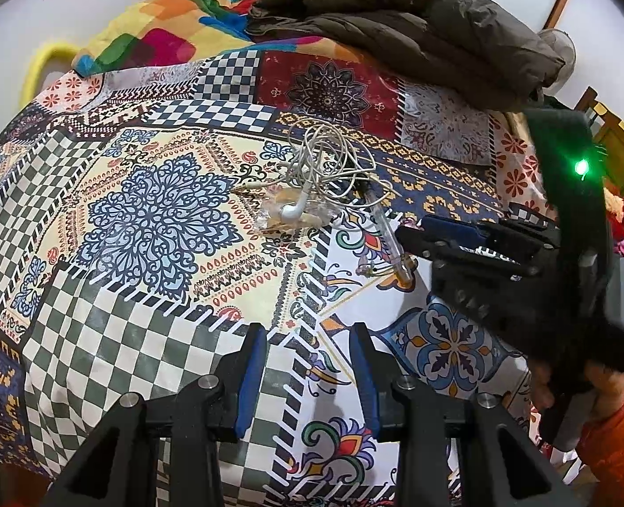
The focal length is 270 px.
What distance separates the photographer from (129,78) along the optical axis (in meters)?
0.34

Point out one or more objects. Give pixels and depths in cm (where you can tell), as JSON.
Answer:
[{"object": "brown jacket", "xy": [418, 34]}, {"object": "patchwork bedspread", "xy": [140, 327], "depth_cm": 13.4}, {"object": "multicoloured pillow", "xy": [167, 30]}]

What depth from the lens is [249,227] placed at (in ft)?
0.60

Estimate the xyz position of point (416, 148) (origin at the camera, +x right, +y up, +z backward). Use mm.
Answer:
(146, 147, -340)

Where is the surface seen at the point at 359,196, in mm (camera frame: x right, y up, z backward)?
(39, 47, -219)

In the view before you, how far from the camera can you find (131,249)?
15.8cm

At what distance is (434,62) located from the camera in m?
0.27

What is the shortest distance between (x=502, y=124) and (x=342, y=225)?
36.7cm

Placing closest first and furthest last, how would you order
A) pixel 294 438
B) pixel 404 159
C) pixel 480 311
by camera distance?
pixel 480 311
pixel 294 438
pixel 404 159

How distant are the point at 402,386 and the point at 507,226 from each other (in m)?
0.16

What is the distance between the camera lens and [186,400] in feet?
0.21

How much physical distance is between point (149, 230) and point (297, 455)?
17.3cm

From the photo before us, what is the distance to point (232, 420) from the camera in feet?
0.21

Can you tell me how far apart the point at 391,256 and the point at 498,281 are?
9.8cm

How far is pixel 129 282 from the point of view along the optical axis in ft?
0.48

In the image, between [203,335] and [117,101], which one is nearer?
[203,335]

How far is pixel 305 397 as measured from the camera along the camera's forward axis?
0.13 m
